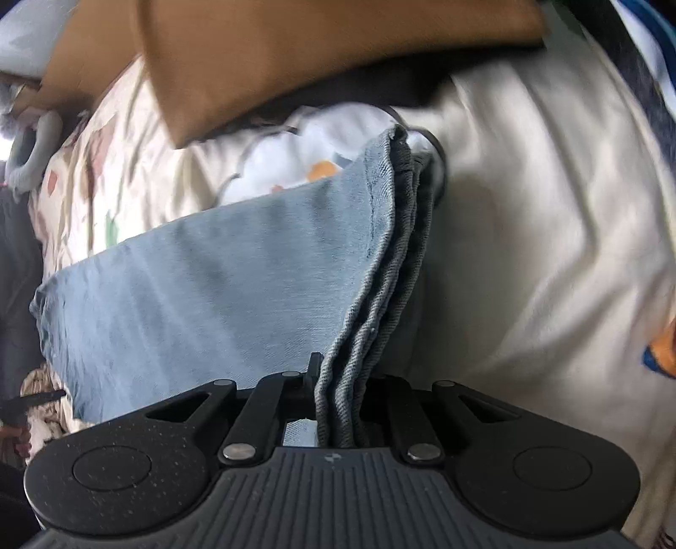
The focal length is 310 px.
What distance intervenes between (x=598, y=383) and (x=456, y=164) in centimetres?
12.8

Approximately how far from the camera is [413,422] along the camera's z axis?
6.8cm

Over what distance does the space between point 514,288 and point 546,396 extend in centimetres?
5.5

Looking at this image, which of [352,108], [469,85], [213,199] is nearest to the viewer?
[469,85]

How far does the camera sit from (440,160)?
0.140 meters

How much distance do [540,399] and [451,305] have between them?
0.066 m

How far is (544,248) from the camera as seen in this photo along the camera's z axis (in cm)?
12.0

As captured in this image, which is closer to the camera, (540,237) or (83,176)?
(540,237)

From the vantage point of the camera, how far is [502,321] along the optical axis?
130 millimetres

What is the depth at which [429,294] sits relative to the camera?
0.485 ft

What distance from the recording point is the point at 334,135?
0.172m

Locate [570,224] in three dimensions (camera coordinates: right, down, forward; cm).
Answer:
(10.5, -2.9, 11.3)

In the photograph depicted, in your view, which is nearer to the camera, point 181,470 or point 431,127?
point 181,470

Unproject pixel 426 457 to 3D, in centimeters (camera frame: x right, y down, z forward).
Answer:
(1.7, 3.4, 5.4)

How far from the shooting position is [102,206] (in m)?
0.400

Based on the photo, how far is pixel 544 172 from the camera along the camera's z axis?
0.118 meters

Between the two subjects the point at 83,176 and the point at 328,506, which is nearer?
the point at 328,506

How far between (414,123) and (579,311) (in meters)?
0.127

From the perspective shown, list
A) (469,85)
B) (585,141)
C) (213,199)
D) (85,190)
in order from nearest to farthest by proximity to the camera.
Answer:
(585,141), (469,85), (213,199), (85,190)

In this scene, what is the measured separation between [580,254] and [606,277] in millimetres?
17

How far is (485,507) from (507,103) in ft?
0.557

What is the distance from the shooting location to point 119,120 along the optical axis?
0.407 meters

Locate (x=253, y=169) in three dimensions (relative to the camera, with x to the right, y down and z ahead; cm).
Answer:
(-6.2, -8.5, 20.6)
